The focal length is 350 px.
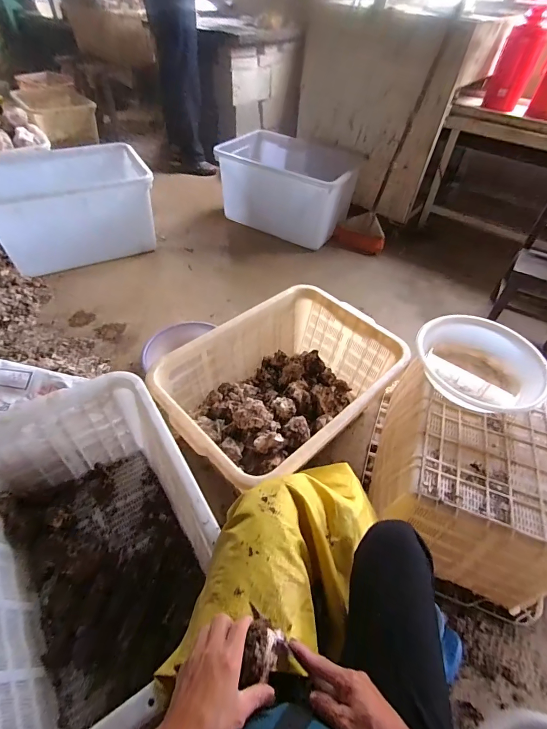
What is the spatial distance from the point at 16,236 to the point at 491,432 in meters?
1.781

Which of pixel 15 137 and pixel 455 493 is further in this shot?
pixel 15 137

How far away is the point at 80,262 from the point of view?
1.577m

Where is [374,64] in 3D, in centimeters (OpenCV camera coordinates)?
(45.6, -135.7, 158.8)

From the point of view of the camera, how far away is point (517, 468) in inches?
30.40

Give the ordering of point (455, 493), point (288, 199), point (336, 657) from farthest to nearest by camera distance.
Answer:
point (288, 199) → point (455, 493) → point (336, 657)

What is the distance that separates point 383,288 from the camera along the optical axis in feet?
5.359

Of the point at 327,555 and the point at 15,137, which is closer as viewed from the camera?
the point at 327,555

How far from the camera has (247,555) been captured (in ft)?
1.677

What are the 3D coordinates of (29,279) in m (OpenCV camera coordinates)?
(-1.034, -0.359, 1.484)

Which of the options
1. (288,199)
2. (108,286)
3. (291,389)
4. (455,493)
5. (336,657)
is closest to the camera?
(336,657)

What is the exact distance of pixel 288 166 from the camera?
6.251ft

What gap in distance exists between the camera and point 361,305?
1.532 m

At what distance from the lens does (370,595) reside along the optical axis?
0.560m

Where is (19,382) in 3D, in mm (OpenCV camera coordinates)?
(-718, 50, 993)

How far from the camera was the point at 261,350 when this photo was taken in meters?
1.188

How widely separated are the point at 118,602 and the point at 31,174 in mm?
1804

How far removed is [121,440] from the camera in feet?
3.280

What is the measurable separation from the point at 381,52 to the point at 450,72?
0.348m

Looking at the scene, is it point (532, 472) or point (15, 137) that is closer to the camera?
point (532, 472)

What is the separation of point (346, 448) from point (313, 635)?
0.646 meters

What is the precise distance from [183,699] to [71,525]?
0.647m

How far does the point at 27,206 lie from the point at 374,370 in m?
1.450
